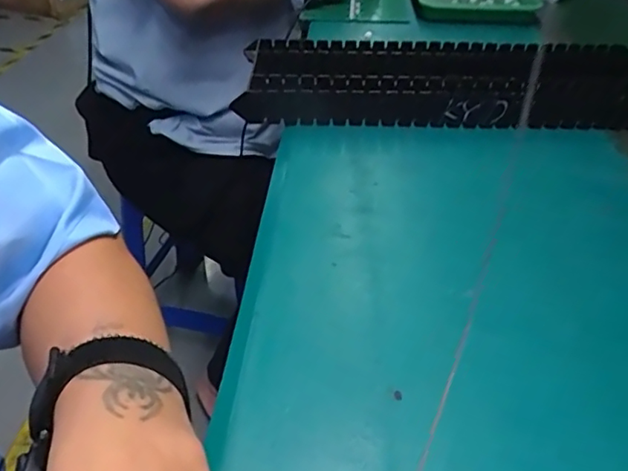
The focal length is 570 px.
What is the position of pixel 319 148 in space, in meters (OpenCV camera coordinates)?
(0.005, -0.075, 0.494)

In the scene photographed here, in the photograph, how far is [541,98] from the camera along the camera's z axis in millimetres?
562

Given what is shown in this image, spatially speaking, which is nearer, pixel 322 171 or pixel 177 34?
pixel 322 171

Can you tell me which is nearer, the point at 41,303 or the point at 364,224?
the point at 41,303

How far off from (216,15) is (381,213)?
0.461 meters

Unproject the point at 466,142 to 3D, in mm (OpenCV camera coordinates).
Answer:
(141, -86, 526)

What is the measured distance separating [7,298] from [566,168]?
17.08 inches

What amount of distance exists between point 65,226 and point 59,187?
0.090 feet

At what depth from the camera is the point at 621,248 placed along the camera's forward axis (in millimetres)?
387

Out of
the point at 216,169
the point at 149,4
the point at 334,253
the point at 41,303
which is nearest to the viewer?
the point at 41,303

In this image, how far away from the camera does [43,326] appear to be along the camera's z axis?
12.00 inches

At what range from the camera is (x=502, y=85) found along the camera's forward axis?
1.737 feet

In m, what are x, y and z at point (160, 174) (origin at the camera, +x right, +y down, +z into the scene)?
(-0.242, -0.097, 0.900)

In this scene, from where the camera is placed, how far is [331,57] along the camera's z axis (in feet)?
1.873

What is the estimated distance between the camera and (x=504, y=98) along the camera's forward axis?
51.3cm

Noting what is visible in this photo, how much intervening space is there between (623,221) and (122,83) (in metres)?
0.683

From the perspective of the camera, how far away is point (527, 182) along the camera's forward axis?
0.478 m

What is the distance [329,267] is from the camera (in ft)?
1.222

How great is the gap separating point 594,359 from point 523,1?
62.8cm

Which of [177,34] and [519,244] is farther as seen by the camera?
[177,34]

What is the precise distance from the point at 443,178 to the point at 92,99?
25.15 inches

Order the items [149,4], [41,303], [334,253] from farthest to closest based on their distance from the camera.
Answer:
[149,4], [334,253], [41,303]

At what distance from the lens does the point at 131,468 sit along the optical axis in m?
0.191
